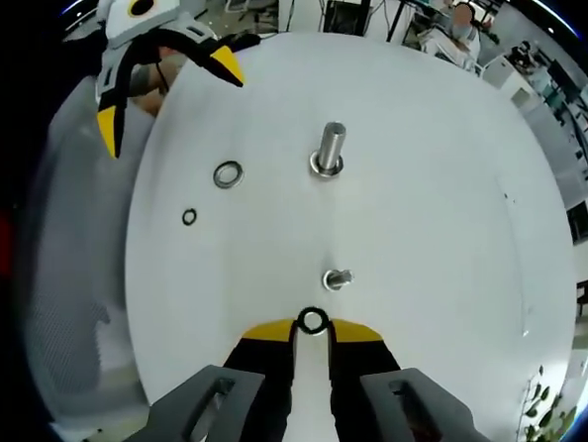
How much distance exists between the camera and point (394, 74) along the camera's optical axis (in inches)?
11.94

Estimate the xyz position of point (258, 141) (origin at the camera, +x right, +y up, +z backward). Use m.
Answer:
(-0.042, 0.095, -0.236)

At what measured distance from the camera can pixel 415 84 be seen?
29.8cm

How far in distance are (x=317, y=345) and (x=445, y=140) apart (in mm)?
339

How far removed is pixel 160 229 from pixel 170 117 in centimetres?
18.5

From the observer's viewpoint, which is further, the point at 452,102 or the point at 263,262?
the point at 452,102

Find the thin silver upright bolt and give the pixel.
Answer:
[337,277]

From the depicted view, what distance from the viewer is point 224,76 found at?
160mm

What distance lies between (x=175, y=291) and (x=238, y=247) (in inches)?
3.26

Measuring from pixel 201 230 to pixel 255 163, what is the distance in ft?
0.308

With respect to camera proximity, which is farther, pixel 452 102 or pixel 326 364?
pixel 452 102

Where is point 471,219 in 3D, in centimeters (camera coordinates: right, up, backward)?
(23.9, 0.5, -20.9)

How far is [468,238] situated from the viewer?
20.0cm

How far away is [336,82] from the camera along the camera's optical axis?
280 mm

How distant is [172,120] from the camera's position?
255 millimetres

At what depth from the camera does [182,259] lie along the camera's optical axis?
0.192m

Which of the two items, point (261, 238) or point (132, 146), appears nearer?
point (261, 238)

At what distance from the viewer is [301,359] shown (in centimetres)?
16.2
